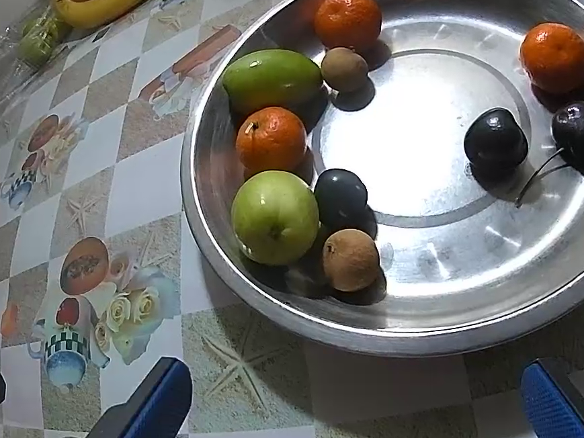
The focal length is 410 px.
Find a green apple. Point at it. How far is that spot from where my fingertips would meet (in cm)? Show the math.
Where the fingertips would meet: at (356, 360), depth ≈ 12.9 cm
Green apple: at (275, 217), depth ≈ 15.7 cm
Forward = object depth - fingertip depth = 15.7 - 12.9 = 2.8 cm
Right of the fingertips ≈ -3.1 cm
Down from the fingertips ≈ -4.8 cm
Total distance = sqrt(forward^2 + right^2 + down^2) = sqrt(2.8^2 + (-3.1)^2 + (-4.8)^2) = 6.4 cm
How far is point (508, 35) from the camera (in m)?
0.21
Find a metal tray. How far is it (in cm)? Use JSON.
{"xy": [490, 281], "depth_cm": 16.9}
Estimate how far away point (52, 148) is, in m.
0.31
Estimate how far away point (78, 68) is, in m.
0.34
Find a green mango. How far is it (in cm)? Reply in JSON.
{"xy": [271, 79], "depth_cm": 20.4}
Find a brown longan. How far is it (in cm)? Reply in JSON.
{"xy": [350, 259], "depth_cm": 16.7}
